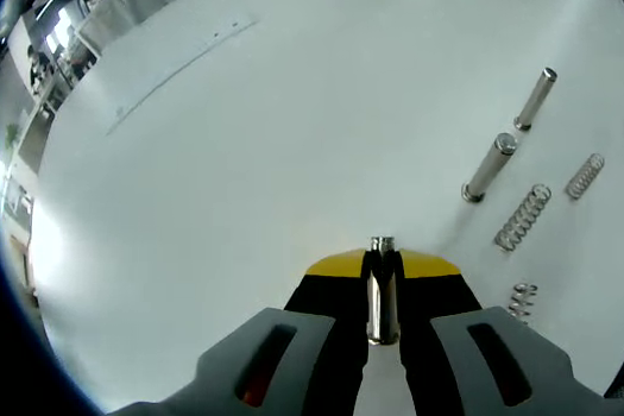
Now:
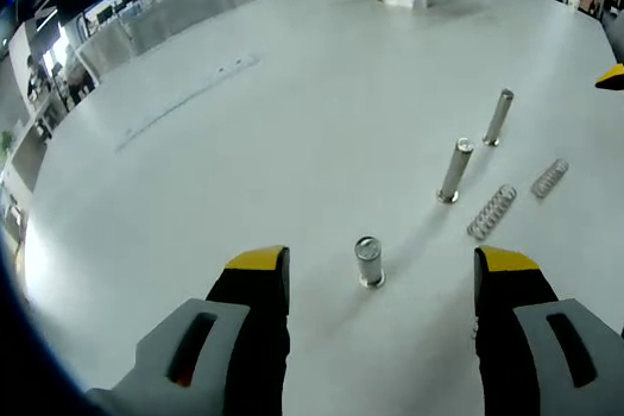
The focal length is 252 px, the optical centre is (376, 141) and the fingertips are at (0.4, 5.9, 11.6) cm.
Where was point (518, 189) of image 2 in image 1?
[552, 189]
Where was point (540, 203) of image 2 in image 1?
[573, 206]
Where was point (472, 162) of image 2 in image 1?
[510, 161]
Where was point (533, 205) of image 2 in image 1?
[566, 207]
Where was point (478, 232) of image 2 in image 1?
[507, 241]
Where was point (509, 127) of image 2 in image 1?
[541, 110]
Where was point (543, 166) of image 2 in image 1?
[578, 162]
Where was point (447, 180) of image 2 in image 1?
[477, 177]
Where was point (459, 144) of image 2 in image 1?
[498, 141]
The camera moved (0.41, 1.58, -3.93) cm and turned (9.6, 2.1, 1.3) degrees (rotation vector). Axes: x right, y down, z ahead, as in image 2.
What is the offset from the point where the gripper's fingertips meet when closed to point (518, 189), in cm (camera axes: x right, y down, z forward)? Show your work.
In image 1: (552, 189)
Lens distortion: noticeable, but triangulation still works here
Without the rotation = (552, 189) rotated by (-9.6, -2.1, -1.3) degrees = (548, 229)
Parallax in y = 229 - 189 = 40 px
Pixels from centre = 229 - 141 = 88 px
Depth = (focal length * move down - pixels from centre * move ahead) / parallax = (252 * 1.58 - 88 * (-3.93)) / 40 = (398.16 - (-345.84)) / 40 = 744 / 40 = 18.6 cm
Right of the camera ≈ 12.1 cm
Down from the camera ≈ 4.1 cm
Offset = (right, down, depth) - fingertips = (12.1, 4.1, 18.6) - (0.4, 5.9, 11.6) = (11.7, -1.8, 7.0) cm
Would the fingertips close on that exact spot? no
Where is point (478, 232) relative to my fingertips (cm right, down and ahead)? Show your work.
In image 1: (507, 241)
Lens distortion: too large to triangulate
Depth by eye ≈ 15.9 cm
Right of the camera ≈ 7.2 cm
Down from the camera ≈ 6.4 cm
Offset = (right, down, depth) - fingertips = (7.2, 6.4, 15.9) - (0.4, 5.9, 11.6) = (6.8, 0.5, 4.3) cm
Would the fingertips close on that exact spot? no
